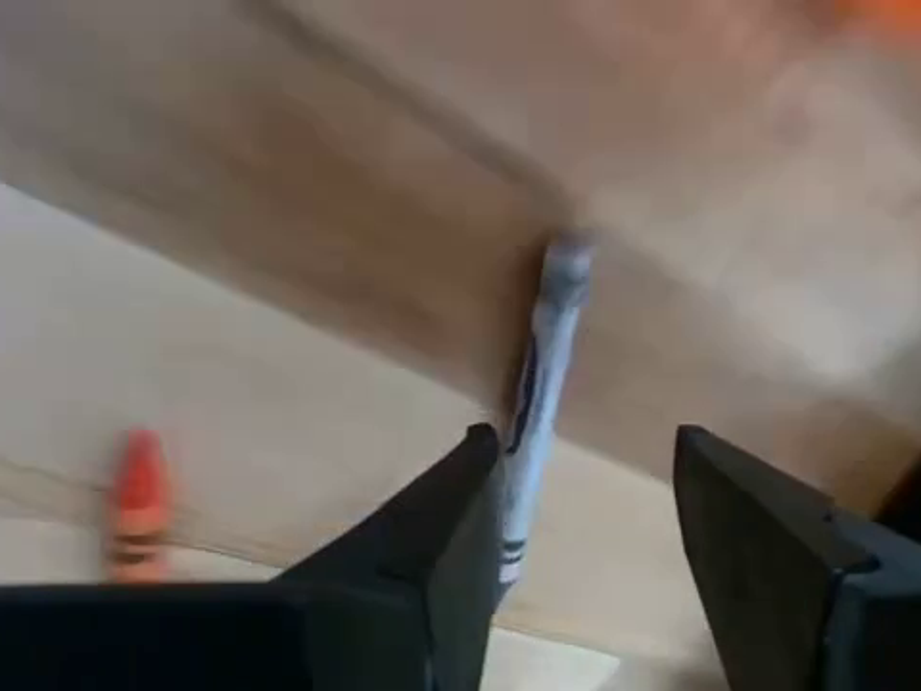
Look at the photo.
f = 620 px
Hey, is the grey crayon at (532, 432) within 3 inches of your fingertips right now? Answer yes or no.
Yes.
